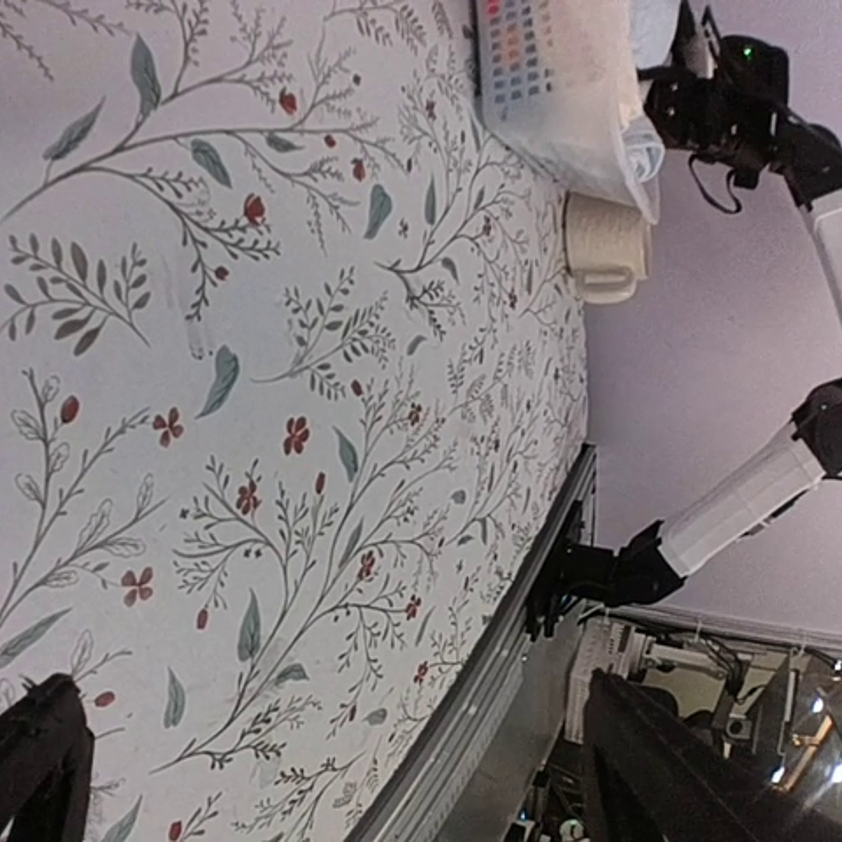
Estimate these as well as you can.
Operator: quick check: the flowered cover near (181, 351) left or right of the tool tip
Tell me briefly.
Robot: I'd say left.
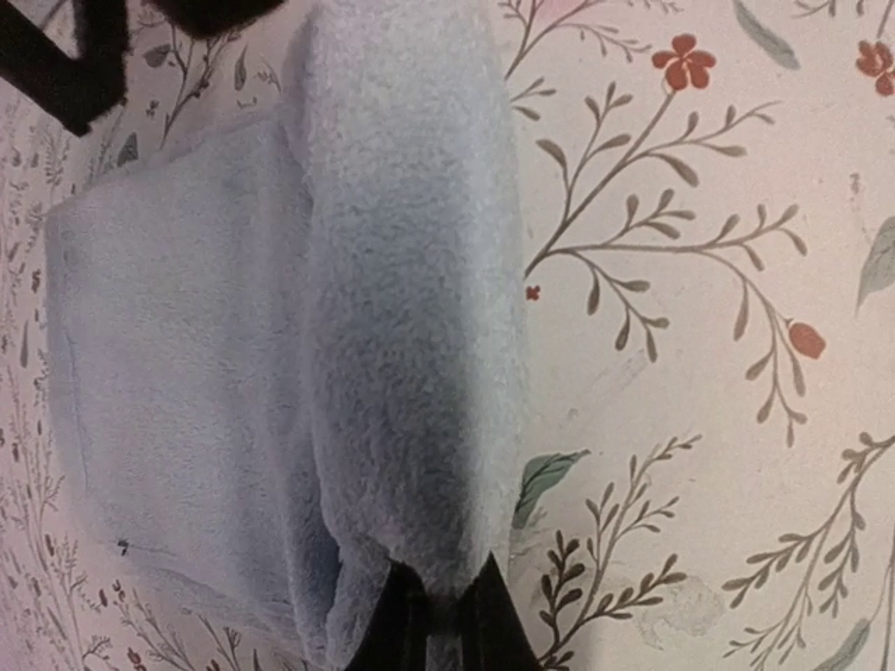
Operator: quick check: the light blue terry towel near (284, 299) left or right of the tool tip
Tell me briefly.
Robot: I'd say left.
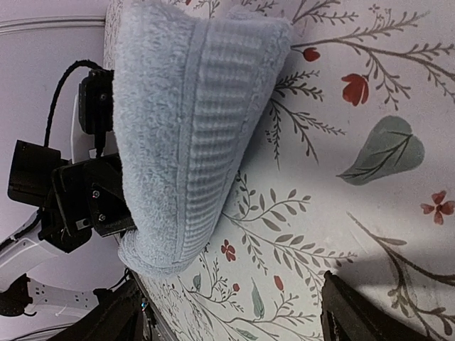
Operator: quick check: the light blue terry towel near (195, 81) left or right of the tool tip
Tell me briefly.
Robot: I'd say left.
